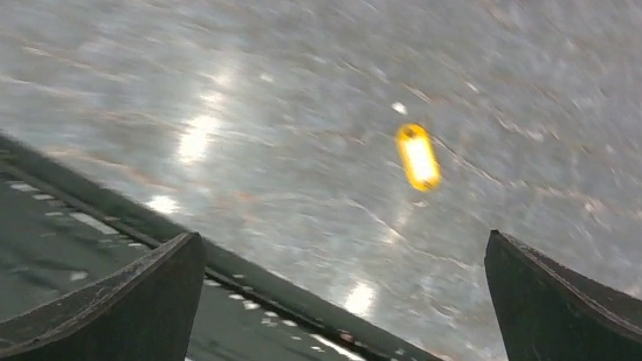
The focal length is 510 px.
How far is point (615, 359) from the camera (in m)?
0.078
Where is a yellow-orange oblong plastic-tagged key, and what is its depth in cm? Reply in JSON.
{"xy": [420, 162], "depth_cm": 36.1}
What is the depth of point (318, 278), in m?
0.373
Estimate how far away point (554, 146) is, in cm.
36.8
